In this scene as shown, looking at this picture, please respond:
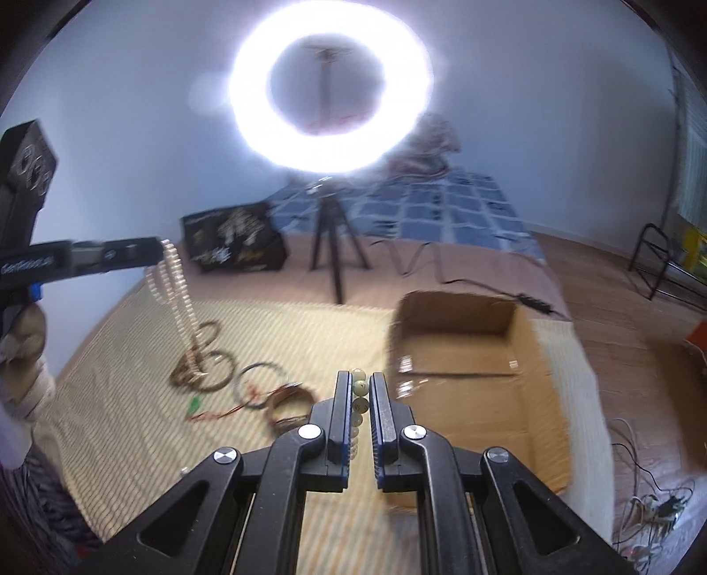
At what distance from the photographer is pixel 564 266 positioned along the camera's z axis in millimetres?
1123

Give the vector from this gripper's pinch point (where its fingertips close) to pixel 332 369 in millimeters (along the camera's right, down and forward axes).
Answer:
(-30, 42, 213)

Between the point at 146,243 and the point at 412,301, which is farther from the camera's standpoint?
the point at 412,301

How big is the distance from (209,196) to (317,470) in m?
0.959

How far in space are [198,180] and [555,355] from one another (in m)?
1.017

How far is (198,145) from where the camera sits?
657 millimetres

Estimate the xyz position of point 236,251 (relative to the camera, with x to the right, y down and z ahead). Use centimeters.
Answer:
(-24.4, -11.4, 51.4)

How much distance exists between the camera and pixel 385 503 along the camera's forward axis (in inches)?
8.24

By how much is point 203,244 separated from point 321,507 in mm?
537

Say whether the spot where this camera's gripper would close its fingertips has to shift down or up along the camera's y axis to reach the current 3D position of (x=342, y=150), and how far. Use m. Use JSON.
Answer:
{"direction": "up", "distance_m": 0.259}

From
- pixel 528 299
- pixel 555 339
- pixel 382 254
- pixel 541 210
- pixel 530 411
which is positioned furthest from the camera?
pixel 541 210

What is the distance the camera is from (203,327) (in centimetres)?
41.6

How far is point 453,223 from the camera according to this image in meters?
0.726

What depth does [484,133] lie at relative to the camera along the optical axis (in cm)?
120.0

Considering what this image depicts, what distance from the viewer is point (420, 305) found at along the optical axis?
1.170ft

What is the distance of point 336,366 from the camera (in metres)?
0.346

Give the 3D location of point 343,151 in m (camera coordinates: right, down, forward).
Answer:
(-0.016, -0.221, 0.341)

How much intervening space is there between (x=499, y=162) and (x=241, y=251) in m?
1.519

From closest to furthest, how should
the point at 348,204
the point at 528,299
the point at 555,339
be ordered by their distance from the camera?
the point at 555,339, the point at 528,299, the point at 348,204

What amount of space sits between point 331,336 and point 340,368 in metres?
0.060

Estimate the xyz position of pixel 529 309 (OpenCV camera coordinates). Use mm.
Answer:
(303, 4, 404)

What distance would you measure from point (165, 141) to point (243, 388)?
73.8 cm

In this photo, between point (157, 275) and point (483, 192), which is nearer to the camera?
point (157, 275)

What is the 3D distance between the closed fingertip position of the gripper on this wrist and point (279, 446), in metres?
0.063

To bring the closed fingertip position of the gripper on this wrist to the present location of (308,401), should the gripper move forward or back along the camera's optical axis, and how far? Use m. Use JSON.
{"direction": "forward", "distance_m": 0.176}

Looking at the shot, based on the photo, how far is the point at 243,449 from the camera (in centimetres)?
25.7

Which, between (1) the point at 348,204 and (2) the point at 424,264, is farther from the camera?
(1) the point at 348,204
